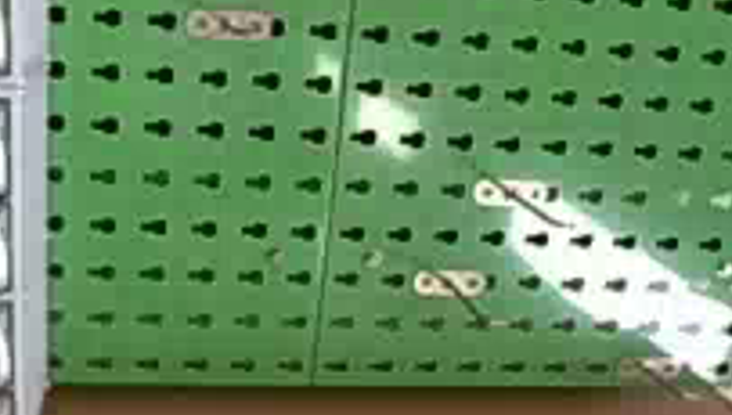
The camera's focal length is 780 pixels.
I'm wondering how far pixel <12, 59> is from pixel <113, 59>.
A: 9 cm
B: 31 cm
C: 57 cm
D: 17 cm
D: 17 cm
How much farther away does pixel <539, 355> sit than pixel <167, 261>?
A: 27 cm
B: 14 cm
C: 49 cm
B: 14 cm
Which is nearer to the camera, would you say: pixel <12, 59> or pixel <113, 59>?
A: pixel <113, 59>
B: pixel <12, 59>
B: pixel <12, 59>
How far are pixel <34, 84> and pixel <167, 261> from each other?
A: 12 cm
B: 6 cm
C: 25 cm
C: 25 cm
